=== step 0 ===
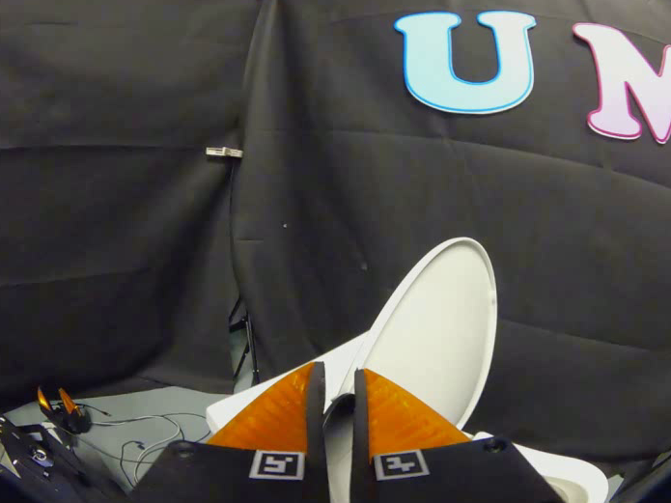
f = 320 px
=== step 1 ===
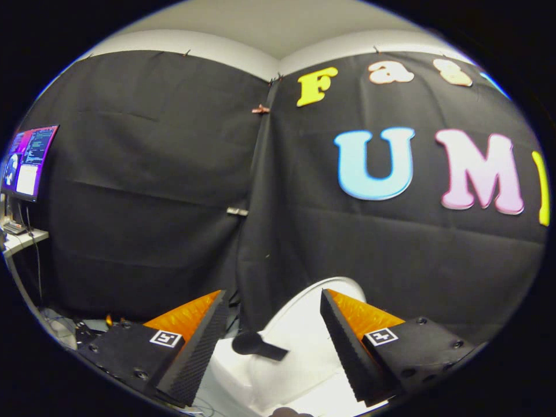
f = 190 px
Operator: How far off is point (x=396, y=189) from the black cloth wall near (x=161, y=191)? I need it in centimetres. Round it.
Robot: 101
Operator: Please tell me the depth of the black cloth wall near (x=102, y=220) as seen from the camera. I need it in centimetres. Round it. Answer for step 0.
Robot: 70
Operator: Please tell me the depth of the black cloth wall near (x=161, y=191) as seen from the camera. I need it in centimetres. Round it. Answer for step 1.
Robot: 79
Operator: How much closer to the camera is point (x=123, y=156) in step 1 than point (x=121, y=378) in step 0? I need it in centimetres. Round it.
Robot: 37
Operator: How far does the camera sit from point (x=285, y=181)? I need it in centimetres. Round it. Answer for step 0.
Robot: 101
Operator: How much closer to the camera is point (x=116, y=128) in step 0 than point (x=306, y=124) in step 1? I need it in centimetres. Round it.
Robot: 38
